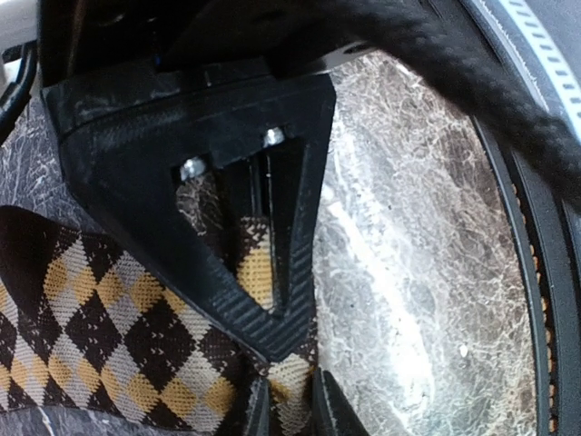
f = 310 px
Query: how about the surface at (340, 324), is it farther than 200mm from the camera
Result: No.
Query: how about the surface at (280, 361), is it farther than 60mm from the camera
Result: Yes.
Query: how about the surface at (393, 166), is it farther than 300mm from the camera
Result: No.
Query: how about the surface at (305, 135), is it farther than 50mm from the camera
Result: Yes.
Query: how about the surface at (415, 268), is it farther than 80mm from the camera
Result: Yes.
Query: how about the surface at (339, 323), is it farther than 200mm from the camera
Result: No.
